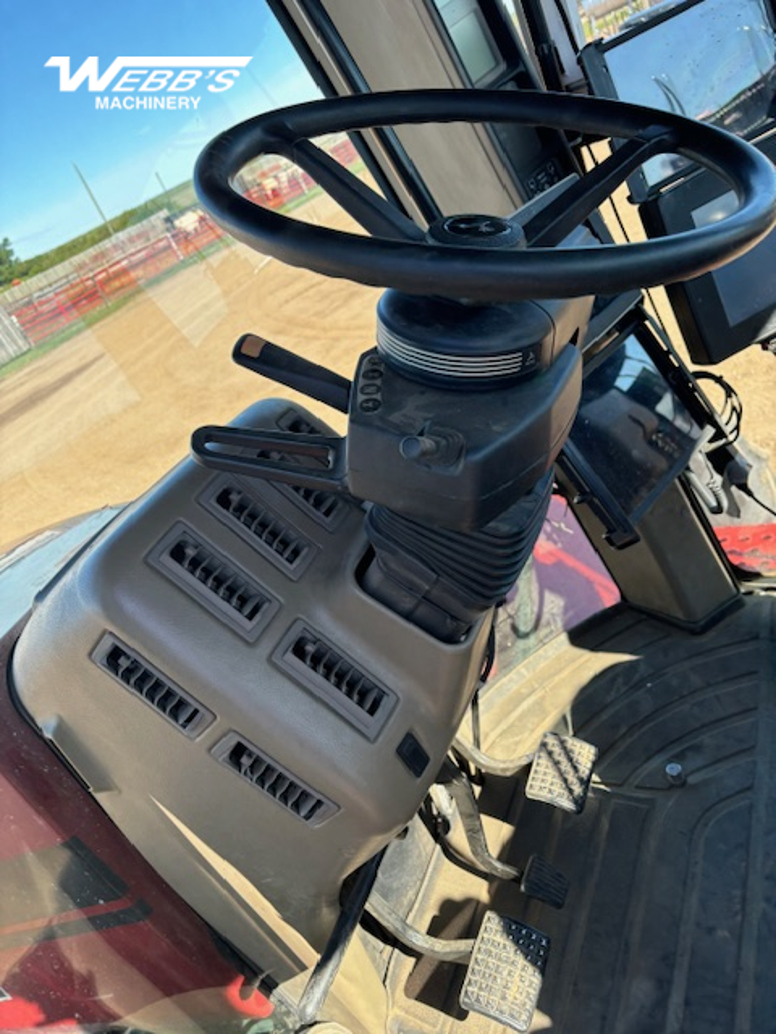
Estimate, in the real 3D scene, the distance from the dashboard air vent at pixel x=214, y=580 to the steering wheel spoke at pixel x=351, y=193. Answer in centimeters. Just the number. 31
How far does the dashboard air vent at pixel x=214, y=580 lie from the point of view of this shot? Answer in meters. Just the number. 0.99
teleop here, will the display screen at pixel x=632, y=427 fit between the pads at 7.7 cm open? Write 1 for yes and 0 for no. 0
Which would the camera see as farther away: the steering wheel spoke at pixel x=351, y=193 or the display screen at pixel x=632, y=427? display screen
